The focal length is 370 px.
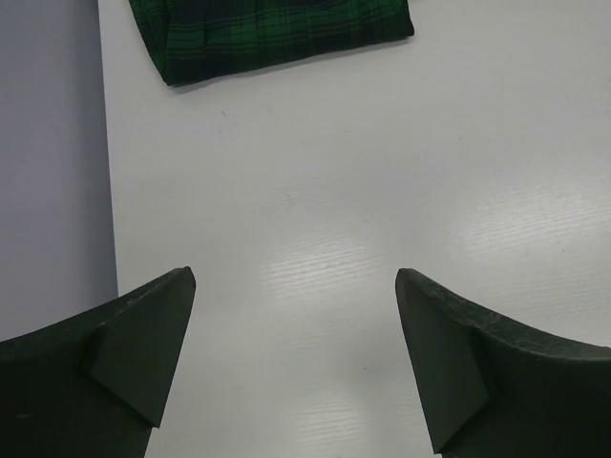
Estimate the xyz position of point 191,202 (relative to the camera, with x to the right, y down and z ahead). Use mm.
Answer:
(-130, -35, 415)

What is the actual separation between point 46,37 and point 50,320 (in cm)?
32.9

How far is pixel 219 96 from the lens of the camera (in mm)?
430

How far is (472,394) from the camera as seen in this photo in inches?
3.34

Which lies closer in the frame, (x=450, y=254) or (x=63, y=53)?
(x=450, y=254)

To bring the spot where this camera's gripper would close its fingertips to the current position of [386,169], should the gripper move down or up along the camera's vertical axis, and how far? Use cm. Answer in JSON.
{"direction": "up", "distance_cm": 8.4}

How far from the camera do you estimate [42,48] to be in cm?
42.7

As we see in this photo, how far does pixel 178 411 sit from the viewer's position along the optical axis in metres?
0.382

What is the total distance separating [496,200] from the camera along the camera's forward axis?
365 mm

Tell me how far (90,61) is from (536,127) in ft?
1.736

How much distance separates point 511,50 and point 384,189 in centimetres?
19.8

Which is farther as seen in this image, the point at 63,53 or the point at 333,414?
the point at 63,53

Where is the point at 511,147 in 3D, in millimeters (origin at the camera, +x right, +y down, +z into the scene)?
(203, -87, 370)

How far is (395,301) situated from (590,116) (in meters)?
0.263

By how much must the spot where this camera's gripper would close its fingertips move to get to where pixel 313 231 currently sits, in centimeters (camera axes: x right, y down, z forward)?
(1.1, -1.9, 23.9)

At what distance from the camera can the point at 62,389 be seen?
72mm

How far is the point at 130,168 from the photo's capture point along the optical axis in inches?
17.10

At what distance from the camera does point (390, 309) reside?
0.365 m

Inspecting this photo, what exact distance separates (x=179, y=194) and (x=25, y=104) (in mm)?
181

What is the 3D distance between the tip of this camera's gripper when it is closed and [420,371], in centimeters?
5.8

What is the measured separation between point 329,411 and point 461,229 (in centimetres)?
21.9

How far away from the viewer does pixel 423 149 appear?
0.384 m

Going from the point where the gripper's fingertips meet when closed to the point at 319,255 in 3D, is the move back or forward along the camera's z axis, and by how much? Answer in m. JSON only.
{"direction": "forward", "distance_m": 0.234}

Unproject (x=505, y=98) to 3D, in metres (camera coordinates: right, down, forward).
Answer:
(0.202, -0.139, 0.378)
